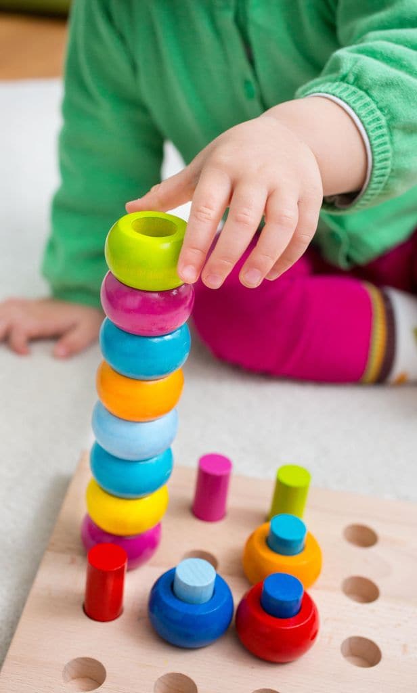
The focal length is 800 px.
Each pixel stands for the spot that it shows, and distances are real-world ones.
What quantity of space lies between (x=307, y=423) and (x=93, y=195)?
0.37 metres

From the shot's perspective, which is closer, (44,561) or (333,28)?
(44,561)

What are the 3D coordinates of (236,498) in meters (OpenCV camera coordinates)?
(0.02, 0.13, 0.66)

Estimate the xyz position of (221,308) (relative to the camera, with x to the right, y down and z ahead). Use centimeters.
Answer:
(1, -4, 88)

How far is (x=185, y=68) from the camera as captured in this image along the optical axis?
2.74ft

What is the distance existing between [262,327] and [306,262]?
4.9 inches

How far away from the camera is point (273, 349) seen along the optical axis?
0.87 m

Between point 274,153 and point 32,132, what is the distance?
1.06 meters

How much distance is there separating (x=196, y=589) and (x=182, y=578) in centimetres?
1

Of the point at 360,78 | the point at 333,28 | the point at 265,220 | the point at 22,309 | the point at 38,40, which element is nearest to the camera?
the point at 265,220

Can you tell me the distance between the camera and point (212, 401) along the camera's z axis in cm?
84

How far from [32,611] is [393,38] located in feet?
1.62

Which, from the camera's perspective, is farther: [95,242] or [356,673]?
[95,242]

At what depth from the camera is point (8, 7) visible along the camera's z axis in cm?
206

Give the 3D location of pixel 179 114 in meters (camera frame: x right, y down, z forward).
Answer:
(-0.03, -0.25, 0.87)

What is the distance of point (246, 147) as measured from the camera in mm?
476

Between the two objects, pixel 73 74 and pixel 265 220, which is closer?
pixel 265 220

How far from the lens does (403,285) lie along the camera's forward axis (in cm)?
99

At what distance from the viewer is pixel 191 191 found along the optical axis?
0.50m

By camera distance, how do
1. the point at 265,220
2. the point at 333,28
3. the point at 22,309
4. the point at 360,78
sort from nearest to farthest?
the point at 265,220 < the point at 360,78 < the point at 333,28 < the point at 22,309

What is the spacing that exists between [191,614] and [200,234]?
242 mm

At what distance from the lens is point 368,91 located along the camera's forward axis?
1.89 feet

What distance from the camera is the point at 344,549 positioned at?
62 centimetres
